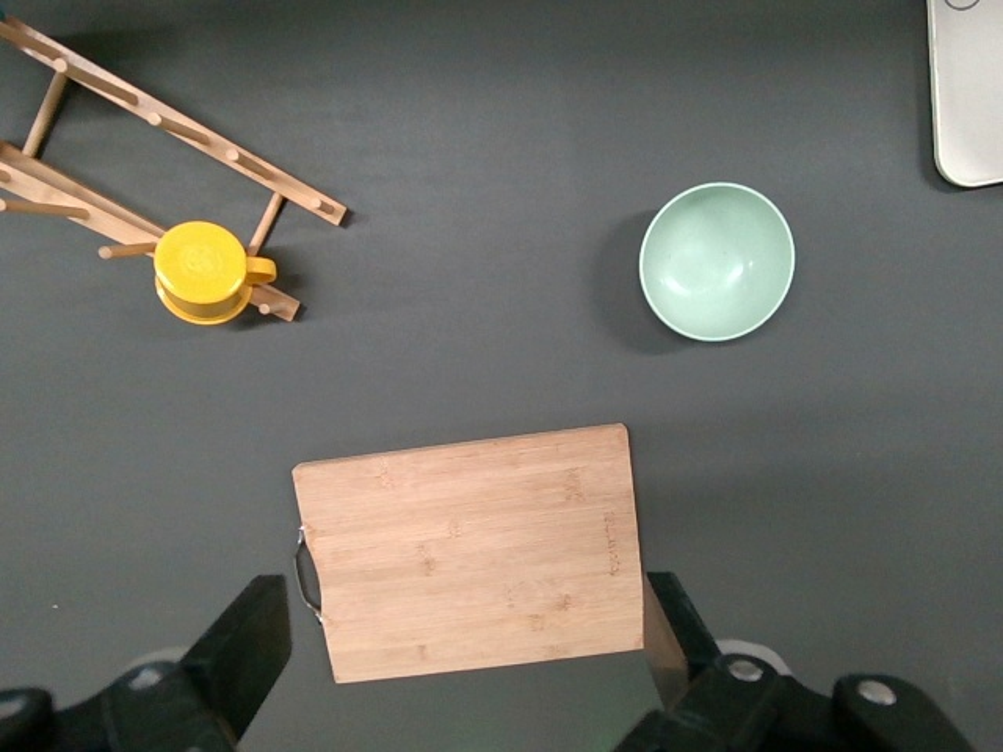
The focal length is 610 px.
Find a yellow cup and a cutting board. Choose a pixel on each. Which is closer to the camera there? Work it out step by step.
Yellow cup: at (207, 274), depth ≈ 47.6 cm
Cutting board: at (478, 555), depth ≈ 61.1 cm
Compare the depths: 47.6 < 61.1
Answer: yellow cup
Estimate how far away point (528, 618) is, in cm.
62.3
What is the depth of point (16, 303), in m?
0.584
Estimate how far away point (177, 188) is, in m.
0.566
